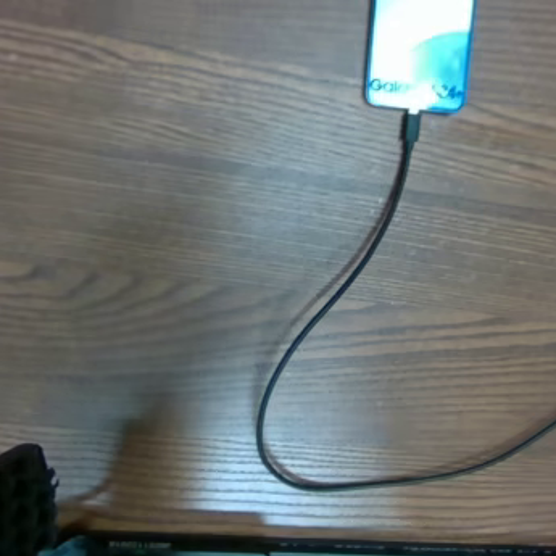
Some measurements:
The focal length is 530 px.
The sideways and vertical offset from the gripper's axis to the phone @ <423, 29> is 0.085 m right and 0.076 m up.
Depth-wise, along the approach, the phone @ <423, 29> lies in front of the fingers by 0.347 m.
